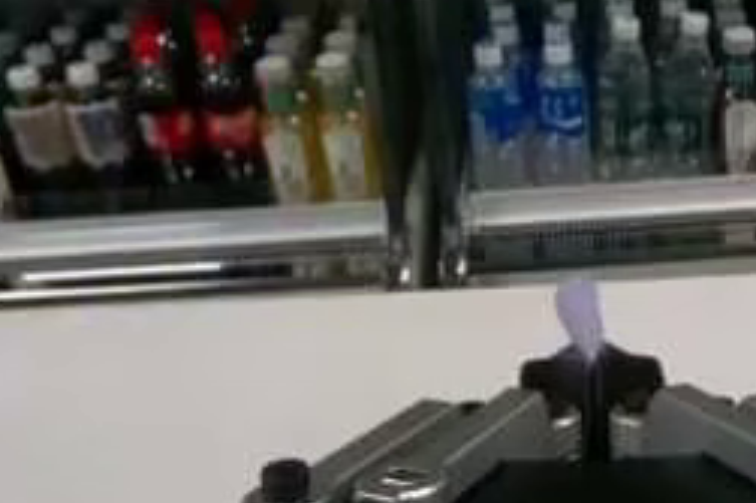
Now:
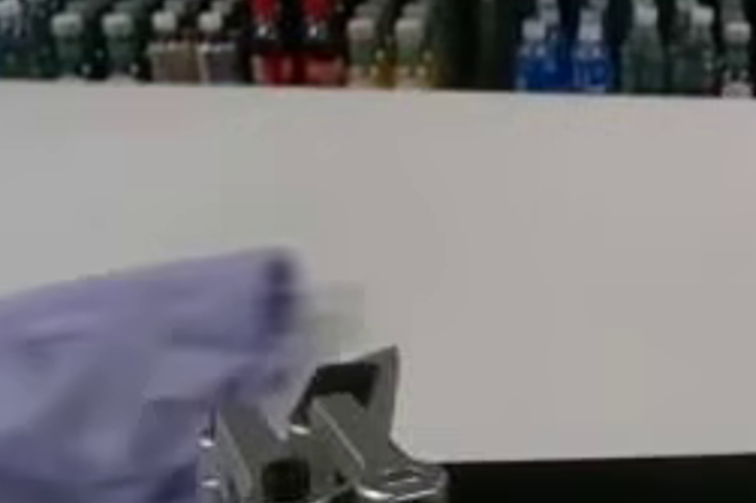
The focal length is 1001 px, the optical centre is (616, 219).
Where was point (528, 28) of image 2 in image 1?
[481, 53]
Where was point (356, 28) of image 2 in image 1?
[268, 69]
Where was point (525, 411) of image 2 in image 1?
out of view
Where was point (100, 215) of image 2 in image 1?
out of view
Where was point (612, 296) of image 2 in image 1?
out of view
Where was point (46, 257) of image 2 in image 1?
out of view
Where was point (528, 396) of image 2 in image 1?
out of view
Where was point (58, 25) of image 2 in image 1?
out of view
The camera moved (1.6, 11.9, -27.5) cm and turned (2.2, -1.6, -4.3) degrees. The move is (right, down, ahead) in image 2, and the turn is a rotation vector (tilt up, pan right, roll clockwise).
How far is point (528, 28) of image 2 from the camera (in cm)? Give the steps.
Match in image 1: (481, 53)
Lens distortion: small
With the camera's turn undone = (481, 53) rotated by (-2.2, 1.6, 4.3) degrees = (521, 84)
Shift in y = 84 - 28 = 56 px
Pixels from centre = 84 - 219 = -135 px
Depth = (focal length × move down - pixels from centre × move ahead) / shift = (1001 × 11.9 - (-135) × (-27.5)) / 56 = (11911.9 - 3712.5) / 56 = 8199.4 / 56 = 146.4 cm
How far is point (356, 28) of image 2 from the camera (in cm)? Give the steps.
Match in image 1: (268, 69)
Lens distortion: small
With the camera's turn undone = (268, 69) rotated by (-2.2, 1.6, 4.3) degrees = (311, 85)
Shift in y = 85 - 28 = 57 px
Pixels from centre = 85 - 219 = -134 px
Depth = (focal length × move down - pixels from centre × move ahead) / shift = (1001 × 11.9 - (-134) × (-27.5)) / 57 = (11911.9 - 3685) / 57 = 8226.9 / 57 = 144.3 cm
